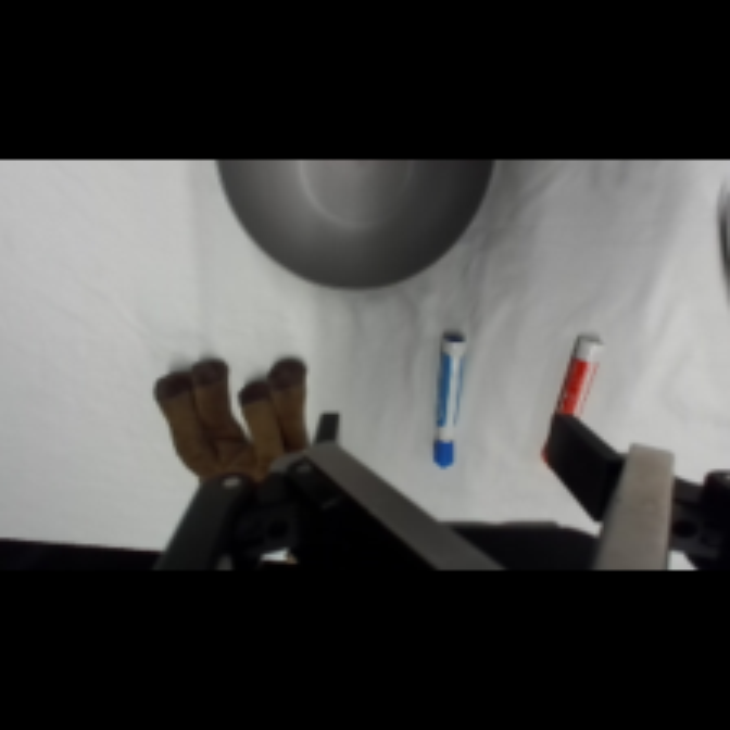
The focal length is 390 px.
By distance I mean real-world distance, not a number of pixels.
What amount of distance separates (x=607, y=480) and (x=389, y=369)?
24.7 centimetres

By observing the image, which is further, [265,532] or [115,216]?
[115,216]

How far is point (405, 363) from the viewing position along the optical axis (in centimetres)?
35.0

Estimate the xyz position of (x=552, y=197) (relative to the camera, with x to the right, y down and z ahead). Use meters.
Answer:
(0.141, -0.131, 0.299)

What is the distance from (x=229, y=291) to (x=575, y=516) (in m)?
0.39

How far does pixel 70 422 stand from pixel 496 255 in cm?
42.9

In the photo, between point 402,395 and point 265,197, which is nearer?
point 265,197

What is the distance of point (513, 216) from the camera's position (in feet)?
1.00

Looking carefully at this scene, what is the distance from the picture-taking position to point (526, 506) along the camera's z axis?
39.4cm

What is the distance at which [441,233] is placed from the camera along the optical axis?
0.916 feet

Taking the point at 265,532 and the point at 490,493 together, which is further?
the point at 490,493

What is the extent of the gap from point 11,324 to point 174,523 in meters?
0.25

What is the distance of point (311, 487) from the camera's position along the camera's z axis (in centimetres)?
10.1

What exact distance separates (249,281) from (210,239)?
4.5cm

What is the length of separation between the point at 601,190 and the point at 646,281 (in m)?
0.08

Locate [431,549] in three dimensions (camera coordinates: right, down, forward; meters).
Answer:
(0.012, 0.034, 0.074)

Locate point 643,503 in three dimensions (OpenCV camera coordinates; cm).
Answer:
(6.1, 3.0, 8.7)

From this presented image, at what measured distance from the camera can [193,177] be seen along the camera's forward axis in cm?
30.7

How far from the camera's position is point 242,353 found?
1.167ft

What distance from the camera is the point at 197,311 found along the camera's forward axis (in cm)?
34.4

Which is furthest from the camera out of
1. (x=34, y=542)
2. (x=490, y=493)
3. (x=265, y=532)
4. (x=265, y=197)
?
(x=34, y=542)

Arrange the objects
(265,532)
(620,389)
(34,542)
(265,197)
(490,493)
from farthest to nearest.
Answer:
(34,542) → (490,493) → (620,389) → (265,197) → (265,532)

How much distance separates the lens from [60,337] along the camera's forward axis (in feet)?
1.18
